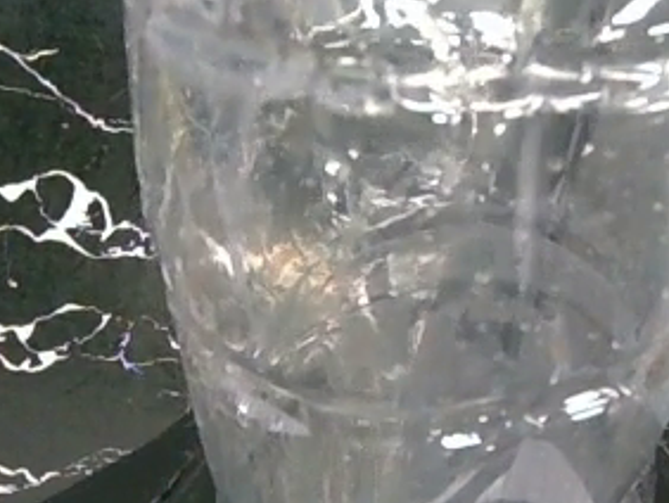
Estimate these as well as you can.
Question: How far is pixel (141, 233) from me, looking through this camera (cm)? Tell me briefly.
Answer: The distance between the lens and pixel (141, 233) is 34.1 centimeters.

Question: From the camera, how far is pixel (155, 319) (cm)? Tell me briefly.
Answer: In camera coordinates, pixel (155, 319) has a depth of 34.8 centimeters.

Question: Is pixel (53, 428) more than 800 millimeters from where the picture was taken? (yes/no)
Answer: no

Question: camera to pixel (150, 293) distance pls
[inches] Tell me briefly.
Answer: Relative to the camera, pixel (150, 293) sits at a depth of 13.6 inches.

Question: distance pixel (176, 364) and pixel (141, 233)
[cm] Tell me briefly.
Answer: The distance separating pixel (176, 364) and pixel (141, 233) is roughly 5.0 centimeters.

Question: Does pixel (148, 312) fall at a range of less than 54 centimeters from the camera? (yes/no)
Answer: yes

